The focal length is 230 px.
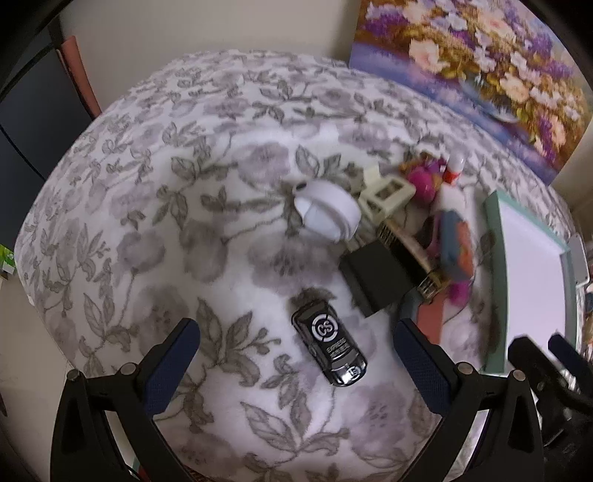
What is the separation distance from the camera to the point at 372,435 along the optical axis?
0.141 metres

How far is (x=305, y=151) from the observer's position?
0.244 m

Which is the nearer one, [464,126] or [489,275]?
[489,275]

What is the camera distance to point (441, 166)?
0.217 metres

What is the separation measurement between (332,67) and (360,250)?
0.422m

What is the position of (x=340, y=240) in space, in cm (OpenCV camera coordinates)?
(4.1, -1.3, 20.5)

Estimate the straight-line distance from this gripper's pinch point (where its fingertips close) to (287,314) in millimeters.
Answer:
51

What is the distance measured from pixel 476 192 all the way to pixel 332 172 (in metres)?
0.219

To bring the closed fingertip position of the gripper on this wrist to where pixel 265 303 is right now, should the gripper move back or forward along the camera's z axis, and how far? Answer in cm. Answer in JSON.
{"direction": "forward", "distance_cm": 5.1}

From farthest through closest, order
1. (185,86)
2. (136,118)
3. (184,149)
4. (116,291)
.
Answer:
(185,86) → (136,118) → (184,149) → (116,291)

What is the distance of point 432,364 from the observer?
2.70 inches

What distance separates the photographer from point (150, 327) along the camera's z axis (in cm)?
16.8

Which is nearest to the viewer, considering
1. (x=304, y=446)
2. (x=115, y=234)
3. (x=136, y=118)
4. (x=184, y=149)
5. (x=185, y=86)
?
(x=304, y=446)

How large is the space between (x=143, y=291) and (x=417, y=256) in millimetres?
247

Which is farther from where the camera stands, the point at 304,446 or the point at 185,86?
the point at 185,86

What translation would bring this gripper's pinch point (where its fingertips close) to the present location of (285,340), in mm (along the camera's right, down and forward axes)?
(-7, 33, 41)

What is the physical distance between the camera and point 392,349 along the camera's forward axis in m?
0.170

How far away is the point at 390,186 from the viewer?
0.660 feet

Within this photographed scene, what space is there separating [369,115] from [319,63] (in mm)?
217

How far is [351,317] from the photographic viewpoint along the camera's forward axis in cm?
18.0

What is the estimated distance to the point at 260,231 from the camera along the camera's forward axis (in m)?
0.205

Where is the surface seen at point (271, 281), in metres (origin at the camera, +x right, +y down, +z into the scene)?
(-0.020, 0.022, 0.189)

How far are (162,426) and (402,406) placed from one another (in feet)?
0.707

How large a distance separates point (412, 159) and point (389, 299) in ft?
0.662

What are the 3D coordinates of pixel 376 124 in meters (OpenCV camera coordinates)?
(0.109, -0.174, 0.255)

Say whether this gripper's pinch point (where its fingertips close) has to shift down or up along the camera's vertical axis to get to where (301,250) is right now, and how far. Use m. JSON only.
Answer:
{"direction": "up", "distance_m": 0.039}

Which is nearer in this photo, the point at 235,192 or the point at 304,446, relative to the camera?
the point at 304,446
